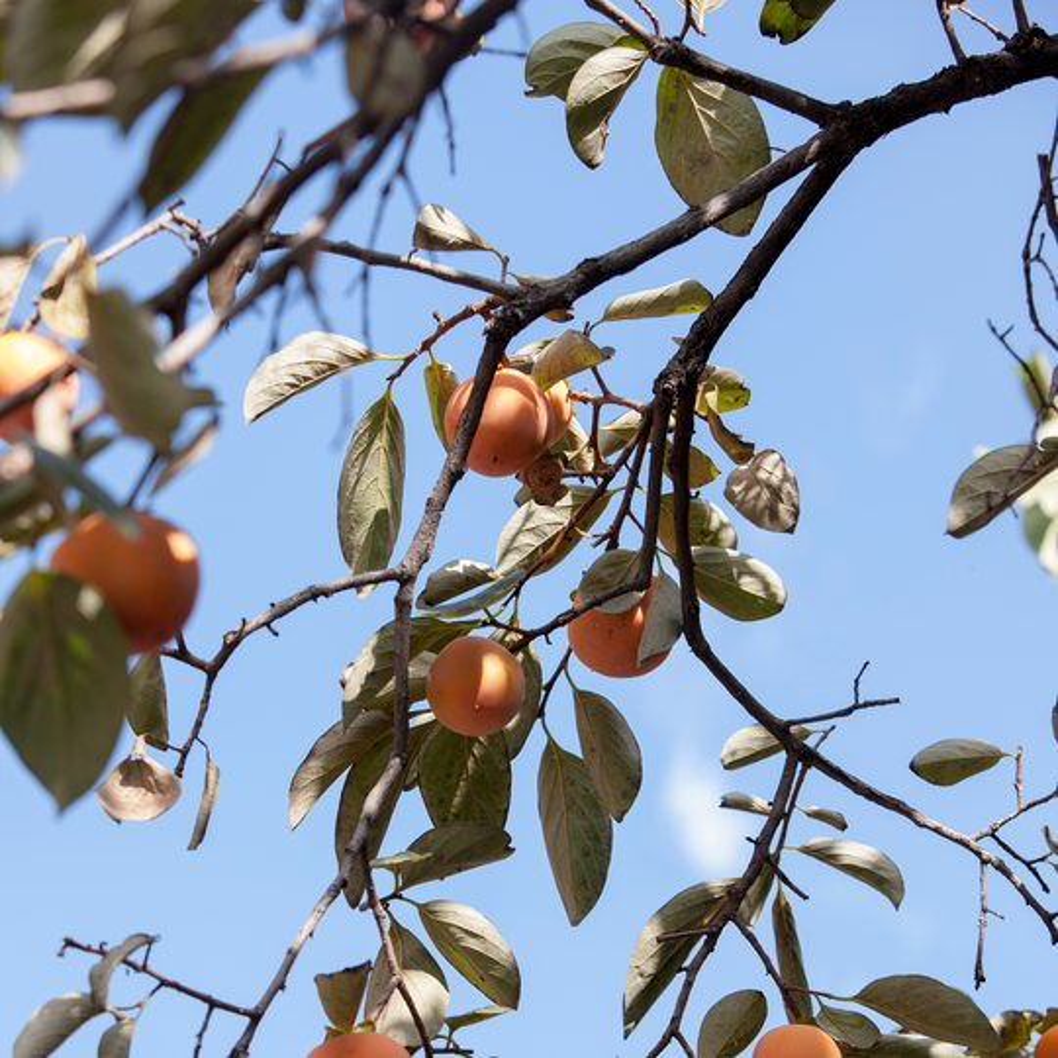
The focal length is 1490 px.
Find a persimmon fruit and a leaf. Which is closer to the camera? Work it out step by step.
Persimmon fruit: pixel (136, 575), depth ≈ 60.4 cm
Leaf: pixel (373, 488), depth ≈ 99.7 cm
Compare the depths: 60.4 < 99.7
Closer: persimmon fruit
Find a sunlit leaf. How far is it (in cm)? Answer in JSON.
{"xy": [573, 829], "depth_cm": 99.3}
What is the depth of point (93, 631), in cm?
58.0
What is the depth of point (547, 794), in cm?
101.5
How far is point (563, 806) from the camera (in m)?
1.00
